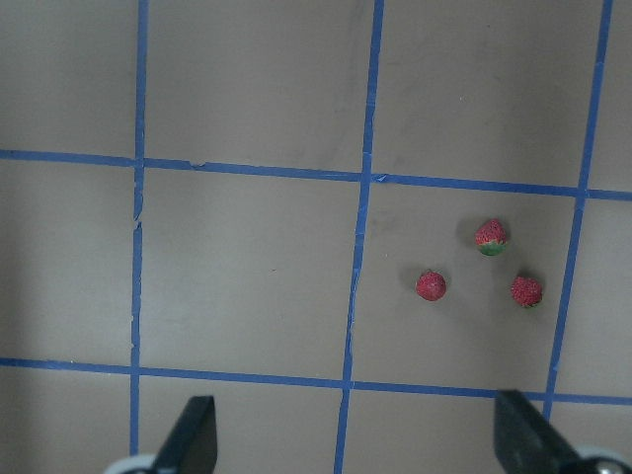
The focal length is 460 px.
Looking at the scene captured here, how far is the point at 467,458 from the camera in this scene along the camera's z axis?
21.37 inches

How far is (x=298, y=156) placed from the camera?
49.1 centimetres

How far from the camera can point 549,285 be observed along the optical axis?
1.683 feet

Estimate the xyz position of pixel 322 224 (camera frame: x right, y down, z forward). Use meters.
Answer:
(0.005, -0.015, 0.501)

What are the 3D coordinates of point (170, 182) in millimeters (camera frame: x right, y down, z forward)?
(-158, -61, 494)

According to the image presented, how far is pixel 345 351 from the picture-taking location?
522 millimetres

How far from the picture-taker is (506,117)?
485mm

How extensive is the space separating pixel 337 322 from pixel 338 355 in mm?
40

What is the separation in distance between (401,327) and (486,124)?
0.784 feet

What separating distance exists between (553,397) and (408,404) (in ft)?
0.555

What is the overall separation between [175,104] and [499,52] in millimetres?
342

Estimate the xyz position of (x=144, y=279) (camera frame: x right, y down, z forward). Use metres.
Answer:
(-0.192, 0.046, 0.510)

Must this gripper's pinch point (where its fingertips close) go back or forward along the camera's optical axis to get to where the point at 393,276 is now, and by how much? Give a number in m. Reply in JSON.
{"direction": "forward", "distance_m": 0.350}

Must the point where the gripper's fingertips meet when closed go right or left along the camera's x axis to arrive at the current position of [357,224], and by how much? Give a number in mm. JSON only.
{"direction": "right", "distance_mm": 32}

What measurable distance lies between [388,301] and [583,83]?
0.309m

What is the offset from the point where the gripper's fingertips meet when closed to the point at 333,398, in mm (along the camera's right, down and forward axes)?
(6, 127, 371)

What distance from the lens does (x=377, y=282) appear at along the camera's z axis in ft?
1.678

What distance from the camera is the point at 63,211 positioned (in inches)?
19.62

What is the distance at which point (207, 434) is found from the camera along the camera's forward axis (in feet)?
0.445

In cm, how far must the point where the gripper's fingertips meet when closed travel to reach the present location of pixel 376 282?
35.5

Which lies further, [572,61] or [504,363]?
[504,363]

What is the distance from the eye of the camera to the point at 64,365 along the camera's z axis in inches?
20.64

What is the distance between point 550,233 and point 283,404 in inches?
14.05

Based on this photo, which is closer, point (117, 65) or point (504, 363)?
point (117, 65)
